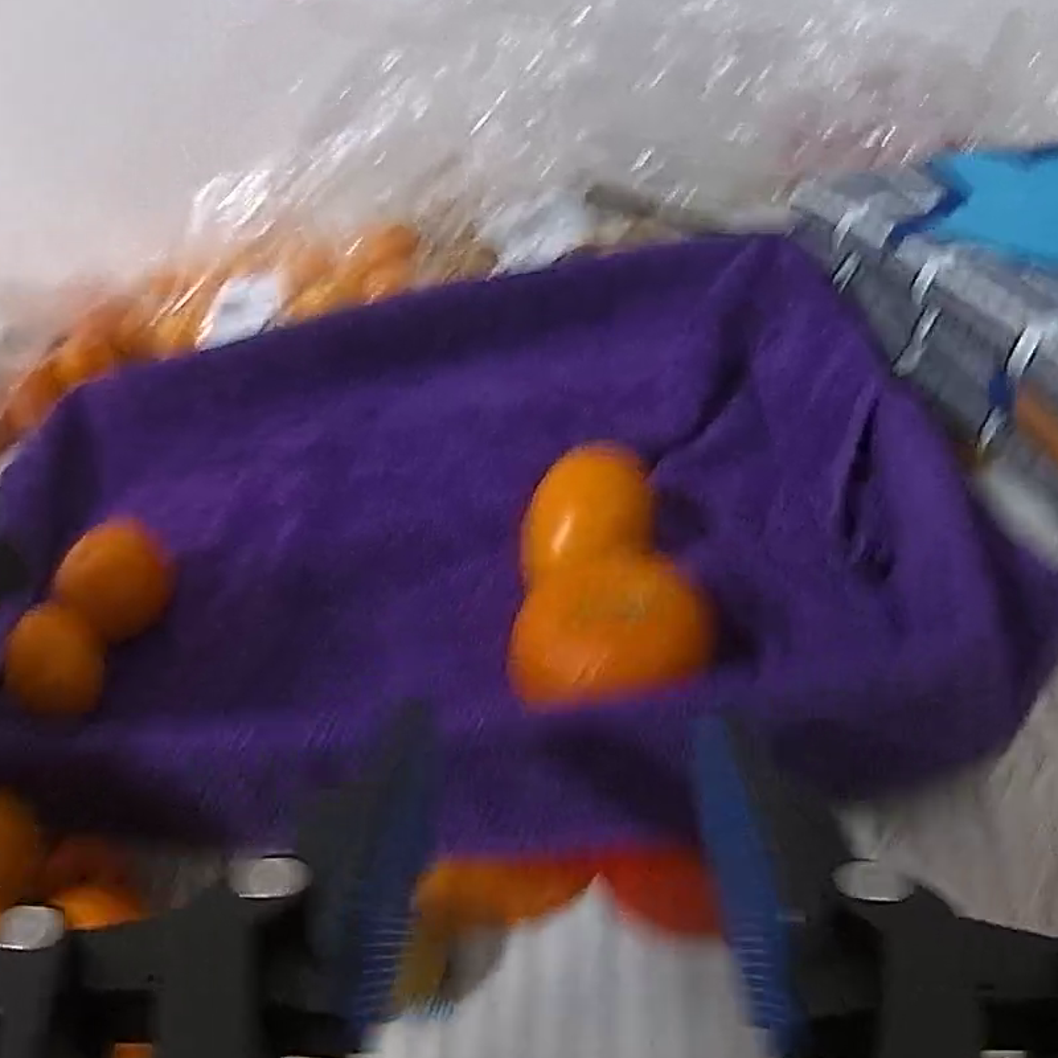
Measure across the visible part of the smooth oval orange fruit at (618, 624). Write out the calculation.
Actual size: about 4.3 cm
Edge pixels: (511, 639), (710, 613)
Size in pixels = sqrt((710 - 511)^2 + (639 - 613)^2) = 201 px
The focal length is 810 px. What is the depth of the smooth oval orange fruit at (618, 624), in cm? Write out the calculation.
Depth = focal length * actual size / size in pixels = 810 * 4.3 / 201 = 17.3 cm
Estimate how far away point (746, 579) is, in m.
0.195
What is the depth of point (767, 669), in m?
0.176
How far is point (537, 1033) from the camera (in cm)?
13.2
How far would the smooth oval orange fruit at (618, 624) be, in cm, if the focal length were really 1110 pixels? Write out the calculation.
Depth = focal length * actual size / size in pixels = 1110 * 4.3 / 201 = 23.7 cm
